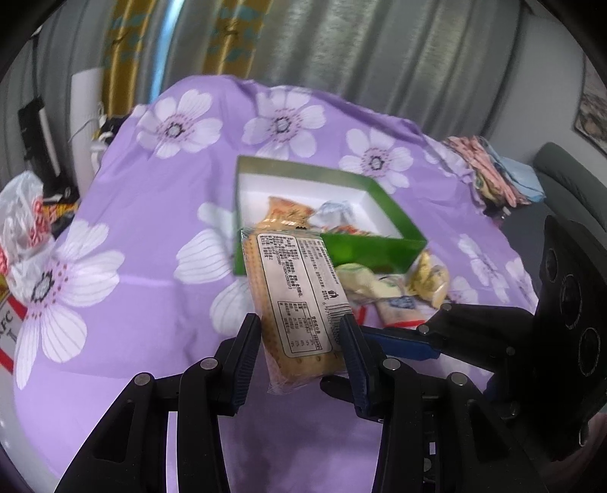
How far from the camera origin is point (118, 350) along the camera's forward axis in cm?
15.1

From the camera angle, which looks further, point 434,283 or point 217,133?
point 217,133

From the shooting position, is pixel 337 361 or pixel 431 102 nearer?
pixel 337 361

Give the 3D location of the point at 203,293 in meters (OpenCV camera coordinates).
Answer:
(-0.104, 0.037, 0.231)

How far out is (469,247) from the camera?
0.502 m

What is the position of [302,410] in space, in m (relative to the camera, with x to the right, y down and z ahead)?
(0.001, 0.128, 0.168)

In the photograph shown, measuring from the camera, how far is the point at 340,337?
4.32 inches

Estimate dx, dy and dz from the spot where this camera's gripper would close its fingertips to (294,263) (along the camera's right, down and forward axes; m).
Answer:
(-0.004, -0.032, 0.010)

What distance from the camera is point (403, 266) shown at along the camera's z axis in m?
0.334

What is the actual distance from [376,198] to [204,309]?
36.0 centimetres

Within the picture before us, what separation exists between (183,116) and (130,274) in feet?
1.576

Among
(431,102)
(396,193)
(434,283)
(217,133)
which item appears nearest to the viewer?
(434,283)

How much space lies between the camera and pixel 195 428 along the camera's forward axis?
0.152 feet

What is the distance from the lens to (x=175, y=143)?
1.503 ft

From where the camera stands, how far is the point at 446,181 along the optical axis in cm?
62.7

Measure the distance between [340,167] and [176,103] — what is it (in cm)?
49.3

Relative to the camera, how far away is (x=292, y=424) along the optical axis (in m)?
0.157

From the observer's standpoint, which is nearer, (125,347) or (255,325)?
(255,325)

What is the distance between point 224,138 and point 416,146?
1.903 ft

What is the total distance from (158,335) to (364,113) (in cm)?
67.8

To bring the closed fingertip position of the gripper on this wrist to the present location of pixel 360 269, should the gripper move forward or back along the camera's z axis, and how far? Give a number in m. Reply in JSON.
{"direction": "forward", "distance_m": 0.128}

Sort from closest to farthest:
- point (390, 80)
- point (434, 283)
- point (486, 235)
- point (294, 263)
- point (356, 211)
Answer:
1. point (294, 263)
2. point (434, 283)
3. point (356, 211)
4. point (486, 235)
5. point (390, 80)

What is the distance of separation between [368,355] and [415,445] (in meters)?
0.044

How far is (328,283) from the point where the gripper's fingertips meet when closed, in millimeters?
28

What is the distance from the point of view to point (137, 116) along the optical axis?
1.301 ft

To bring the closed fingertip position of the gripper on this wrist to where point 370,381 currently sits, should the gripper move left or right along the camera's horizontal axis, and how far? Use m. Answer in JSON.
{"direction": "right", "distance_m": 0.024}

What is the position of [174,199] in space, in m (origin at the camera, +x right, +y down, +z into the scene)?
(-0.199, -0.093, 0.320)
